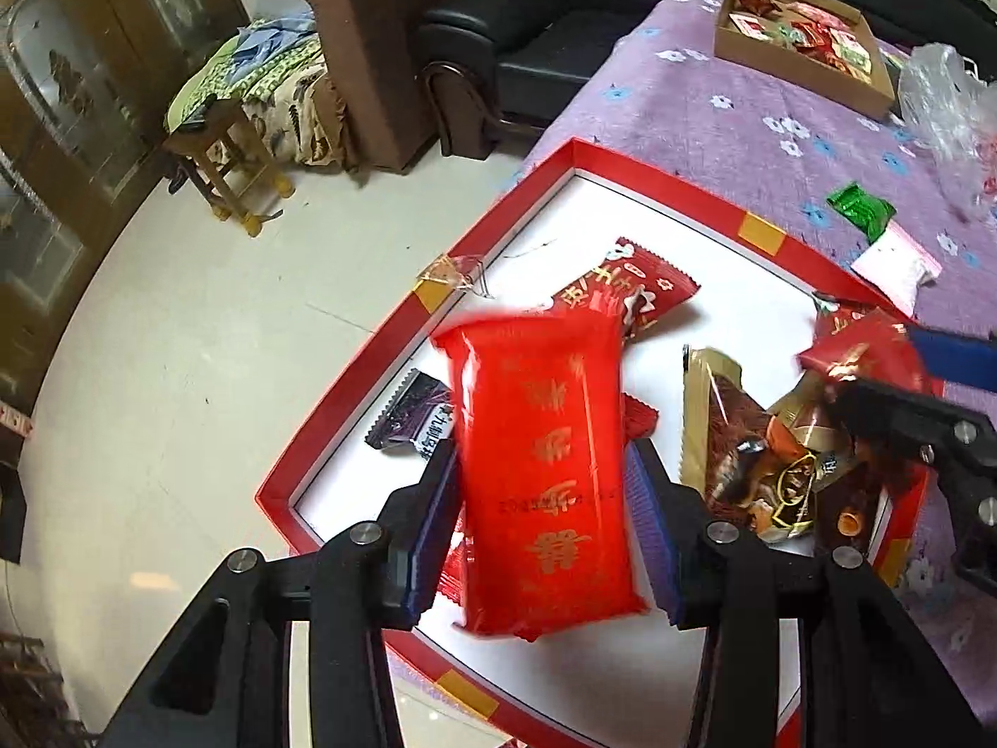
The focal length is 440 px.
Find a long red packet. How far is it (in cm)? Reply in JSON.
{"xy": [545, 473], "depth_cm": 10.8}
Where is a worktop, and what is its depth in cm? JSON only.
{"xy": [739, 142], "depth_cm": 28.6}
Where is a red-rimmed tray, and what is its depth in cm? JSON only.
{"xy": [487, 241], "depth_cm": 22.4}
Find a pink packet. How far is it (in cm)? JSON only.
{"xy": [892, 265], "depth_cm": 22.0}
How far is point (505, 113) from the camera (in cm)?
116.6
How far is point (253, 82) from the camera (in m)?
1.16
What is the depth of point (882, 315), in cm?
11.8
